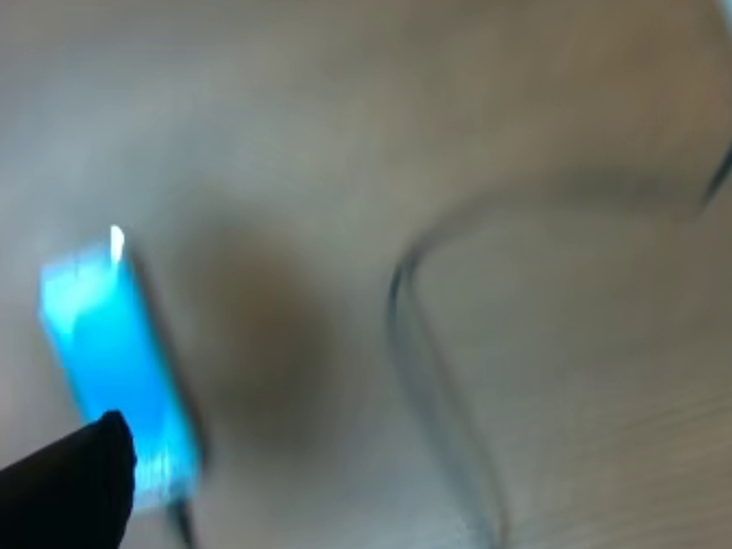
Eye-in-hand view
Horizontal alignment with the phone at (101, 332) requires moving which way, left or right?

left

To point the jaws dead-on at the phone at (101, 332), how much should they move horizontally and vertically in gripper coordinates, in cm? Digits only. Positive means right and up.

-22.3, -17.2

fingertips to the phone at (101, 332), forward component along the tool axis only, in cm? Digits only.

27.3

